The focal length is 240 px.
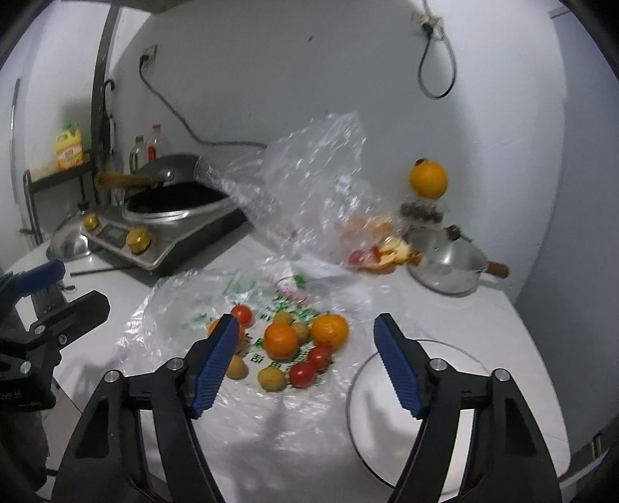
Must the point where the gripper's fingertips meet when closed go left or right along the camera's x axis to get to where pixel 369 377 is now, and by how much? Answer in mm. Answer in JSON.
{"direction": "right", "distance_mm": 61}

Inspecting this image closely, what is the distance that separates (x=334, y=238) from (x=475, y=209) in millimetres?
504

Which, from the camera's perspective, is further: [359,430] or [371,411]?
[371,411]

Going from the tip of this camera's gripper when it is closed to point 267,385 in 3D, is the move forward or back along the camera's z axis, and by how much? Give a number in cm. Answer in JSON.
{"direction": "forward", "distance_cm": 7.4}

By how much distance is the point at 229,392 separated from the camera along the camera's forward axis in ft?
0.655

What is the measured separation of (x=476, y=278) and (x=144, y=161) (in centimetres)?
100.3

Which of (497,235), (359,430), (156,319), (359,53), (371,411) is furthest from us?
(497,235)

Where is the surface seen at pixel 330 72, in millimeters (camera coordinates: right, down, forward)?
(68, -492, 510)

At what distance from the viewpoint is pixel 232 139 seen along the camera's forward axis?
654 millimetres

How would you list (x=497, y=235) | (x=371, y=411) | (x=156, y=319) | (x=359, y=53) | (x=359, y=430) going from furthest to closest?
(x=497, y=235), (x=359, y=53), (x=156, y=319), (x=371, y=411), (x=359, y=430)

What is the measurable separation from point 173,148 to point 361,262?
0.751 metres

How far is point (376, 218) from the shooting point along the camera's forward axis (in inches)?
19.10

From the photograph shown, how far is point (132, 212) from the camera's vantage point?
37.7 centimetres

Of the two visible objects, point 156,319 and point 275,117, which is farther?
point 275,117

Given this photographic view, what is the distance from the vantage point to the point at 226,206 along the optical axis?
44.8cm

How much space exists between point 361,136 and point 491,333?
1.317 feet

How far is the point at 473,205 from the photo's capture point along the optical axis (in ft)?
1.863

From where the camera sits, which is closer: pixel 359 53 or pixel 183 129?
pixel 359 53

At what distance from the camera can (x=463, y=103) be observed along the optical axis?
45.2 cm

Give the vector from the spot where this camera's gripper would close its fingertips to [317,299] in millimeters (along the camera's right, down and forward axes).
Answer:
(13, 25, 181)

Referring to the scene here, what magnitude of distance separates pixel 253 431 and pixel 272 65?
0.792m

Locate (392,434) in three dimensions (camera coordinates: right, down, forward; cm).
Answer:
(7.9, 16.6, 16.0)

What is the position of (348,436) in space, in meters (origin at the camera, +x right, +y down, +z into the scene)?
(0.038, 0.164, 0.164)

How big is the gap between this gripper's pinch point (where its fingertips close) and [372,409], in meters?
0.138

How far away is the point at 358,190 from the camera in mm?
403

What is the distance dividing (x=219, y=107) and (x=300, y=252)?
0.598 meters

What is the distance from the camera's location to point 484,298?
35.9 cm
